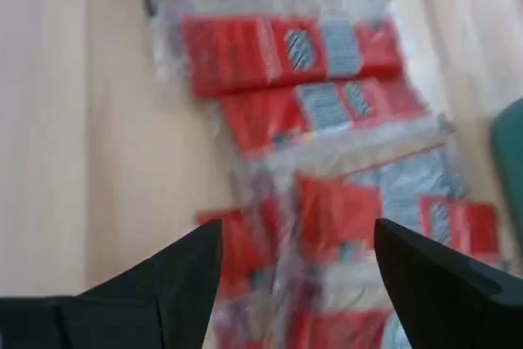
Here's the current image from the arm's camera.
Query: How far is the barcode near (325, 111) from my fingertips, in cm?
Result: Measured from the fingertips, the barcode near (325, 111) is 10.9 cm away.
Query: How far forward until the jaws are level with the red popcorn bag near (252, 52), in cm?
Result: In the gripper's forward direction, the gap from the tips to the red popcorn bag near (252, 52) measures 10.1 cm.
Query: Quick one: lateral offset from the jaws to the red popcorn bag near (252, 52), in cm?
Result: The off-center distance of the red popcorn bag near (252, 52) from the gripper centerline is 2.2 cm to the left.
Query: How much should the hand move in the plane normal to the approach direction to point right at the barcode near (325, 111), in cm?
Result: To center the barcode near (325, 111) on the tool axis, the gripper moves 2.3 cm to the right and 2.5 cm up.
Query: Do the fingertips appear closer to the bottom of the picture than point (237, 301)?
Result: No.
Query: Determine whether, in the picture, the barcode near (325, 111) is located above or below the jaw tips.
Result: In the picture, the barcode near (325, 111) is above the jaw tips.
